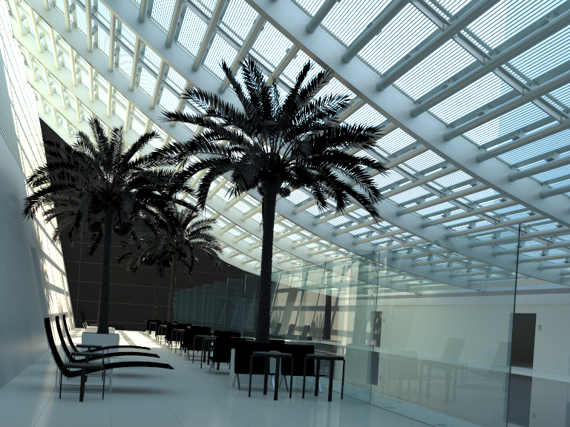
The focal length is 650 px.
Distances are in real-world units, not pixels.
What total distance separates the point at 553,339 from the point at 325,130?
14.7m

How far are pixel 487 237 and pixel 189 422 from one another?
4381mm

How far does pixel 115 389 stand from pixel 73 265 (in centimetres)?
3291

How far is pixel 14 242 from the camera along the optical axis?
16.0 metres

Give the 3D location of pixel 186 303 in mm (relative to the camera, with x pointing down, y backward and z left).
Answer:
(4532, -32565, 4957)

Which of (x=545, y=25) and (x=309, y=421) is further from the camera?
(x=545, y=25)

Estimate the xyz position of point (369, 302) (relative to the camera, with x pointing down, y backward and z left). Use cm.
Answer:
(152, -1099, -145)

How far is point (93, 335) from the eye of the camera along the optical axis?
58.3 feet

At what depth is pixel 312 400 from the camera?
424 inches

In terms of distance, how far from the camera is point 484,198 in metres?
18.1

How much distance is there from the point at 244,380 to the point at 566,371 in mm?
14965

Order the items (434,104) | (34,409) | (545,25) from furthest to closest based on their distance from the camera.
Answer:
(434,104), (545,25), (34,409)

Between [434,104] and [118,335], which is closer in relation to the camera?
[434,104]

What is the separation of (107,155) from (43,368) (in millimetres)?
6690

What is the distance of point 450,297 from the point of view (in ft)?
28.4

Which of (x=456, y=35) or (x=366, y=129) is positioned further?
(x=366, y=129)

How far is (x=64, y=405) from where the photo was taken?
8.72 metres

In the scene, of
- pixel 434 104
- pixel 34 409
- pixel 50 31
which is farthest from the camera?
pixel 50 31

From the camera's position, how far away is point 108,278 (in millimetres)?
18668

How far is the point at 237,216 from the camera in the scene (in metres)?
32.2

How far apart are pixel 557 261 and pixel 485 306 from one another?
16.2 metres

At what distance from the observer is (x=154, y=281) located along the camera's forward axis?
141 feet

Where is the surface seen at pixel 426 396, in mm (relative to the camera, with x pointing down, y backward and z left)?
(2596, -8912, -2024)
